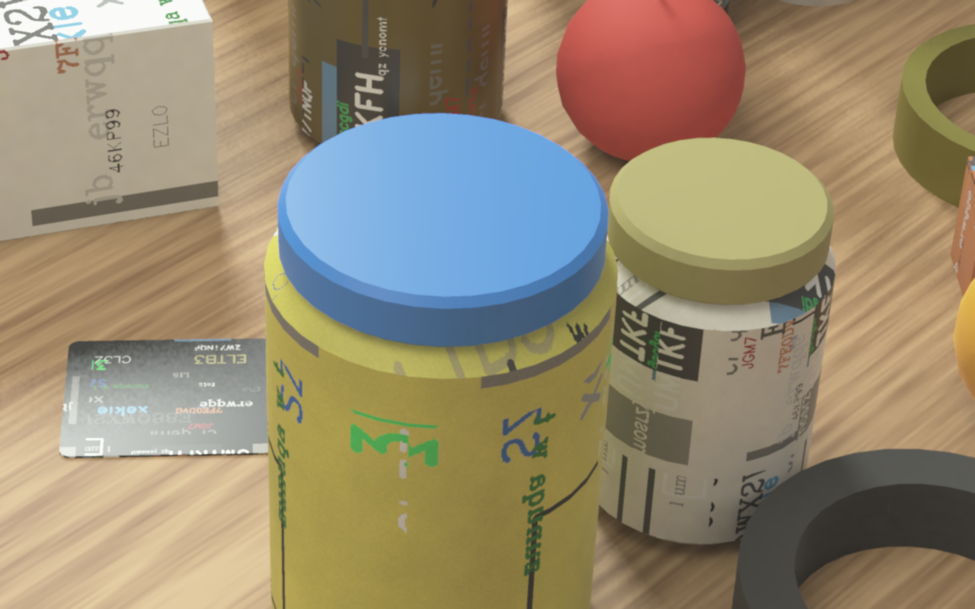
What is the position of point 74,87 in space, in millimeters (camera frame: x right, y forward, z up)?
(-129, 813, 68)

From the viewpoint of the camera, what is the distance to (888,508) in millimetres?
730

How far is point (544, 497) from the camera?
64.0 centimetres

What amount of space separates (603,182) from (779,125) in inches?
2.91

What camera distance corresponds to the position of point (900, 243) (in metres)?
0.857

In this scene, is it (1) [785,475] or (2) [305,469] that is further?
(1) [785,475]

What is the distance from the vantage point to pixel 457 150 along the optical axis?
64.5 centimetres

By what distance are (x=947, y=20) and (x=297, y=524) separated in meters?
0.416

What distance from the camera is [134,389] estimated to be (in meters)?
0.782

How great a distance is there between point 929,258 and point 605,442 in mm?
176

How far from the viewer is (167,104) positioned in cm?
82.8

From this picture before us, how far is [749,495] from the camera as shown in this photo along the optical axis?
28.43 inches

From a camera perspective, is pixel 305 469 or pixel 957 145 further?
pixel 957 145

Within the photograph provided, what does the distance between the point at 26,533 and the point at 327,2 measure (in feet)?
0.697

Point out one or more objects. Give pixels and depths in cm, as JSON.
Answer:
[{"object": "card", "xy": [165, 398], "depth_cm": 77.9}]

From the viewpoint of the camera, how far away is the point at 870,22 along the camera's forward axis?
3.175 ft

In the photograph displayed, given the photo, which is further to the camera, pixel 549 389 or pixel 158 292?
pixel 158 292

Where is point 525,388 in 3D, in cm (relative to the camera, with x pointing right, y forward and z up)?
(0.9, 61.4, -2.0)
